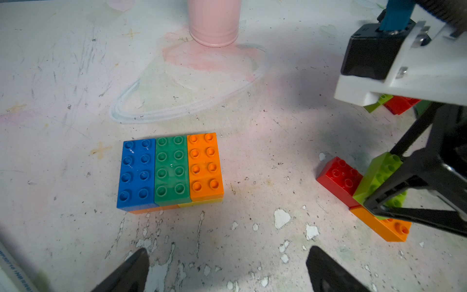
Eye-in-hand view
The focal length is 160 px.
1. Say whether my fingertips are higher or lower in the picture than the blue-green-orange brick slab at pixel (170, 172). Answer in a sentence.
In the picture, the fingertips appear lower than the blue-green-orange brick slab at pixel (170, 172).
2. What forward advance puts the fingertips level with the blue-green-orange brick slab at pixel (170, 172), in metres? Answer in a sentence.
The approach-axis offset between the TCP and the blue-green-orange brick slab at pixel (170, 172) is 0.073 metres.
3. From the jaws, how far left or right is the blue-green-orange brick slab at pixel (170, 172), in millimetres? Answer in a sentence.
Measured left/right from the fingertips, the blue-green-orange brick slab at pixel (170, 172) sits 56 millimetres to the left.
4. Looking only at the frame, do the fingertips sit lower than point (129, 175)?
Yes.
